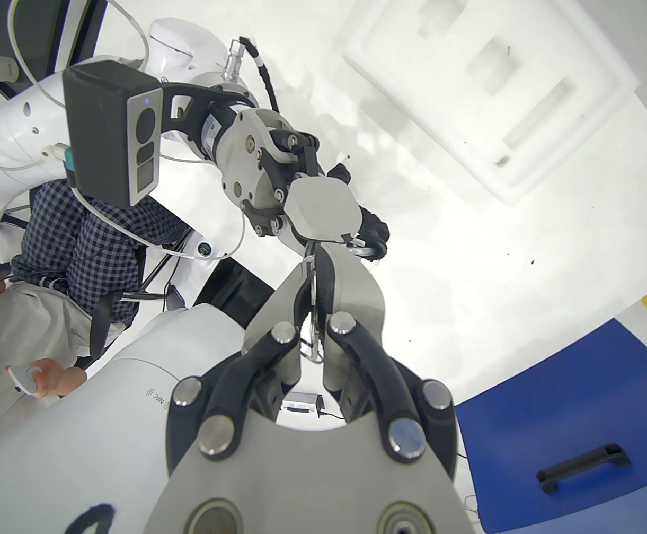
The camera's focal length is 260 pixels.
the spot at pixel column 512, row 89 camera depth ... 28.6 cm
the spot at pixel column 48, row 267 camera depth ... 65.7 cm
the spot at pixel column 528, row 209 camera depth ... 37.3 cm
